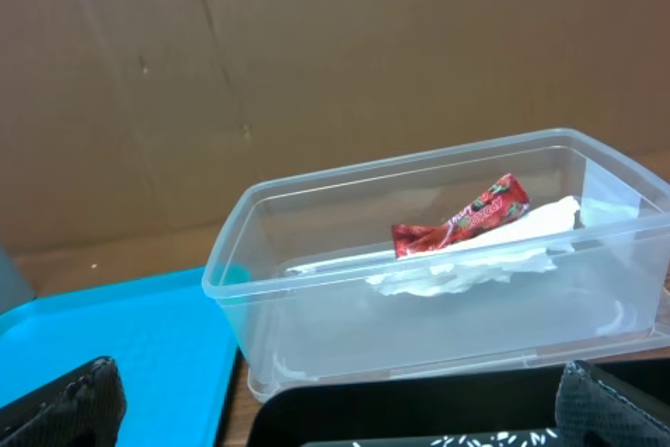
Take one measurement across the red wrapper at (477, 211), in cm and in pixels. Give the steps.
Actual size ≈ 13.2 cm
Opposite edges: (396, 249), (523, 191)
Size in pixels = √((523 − 396)² + (249 − 191)²) = 140 px
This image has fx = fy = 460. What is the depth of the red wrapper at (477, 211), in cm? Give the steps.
Distance from the camera = focal length × actual size / size in pixels = 460 × 13.2 / 140 = 43.4 cm
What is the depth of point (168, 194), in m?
0.655
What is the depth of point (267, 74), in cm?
57.7
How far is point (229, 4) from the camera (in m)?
0.543
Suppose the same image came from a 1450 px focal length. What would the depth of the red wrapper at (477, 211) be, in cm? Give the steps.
Distance from the camera = focal length × actual size / size in pixels = 1450 × 13.2 / 140 = 136.7 cm
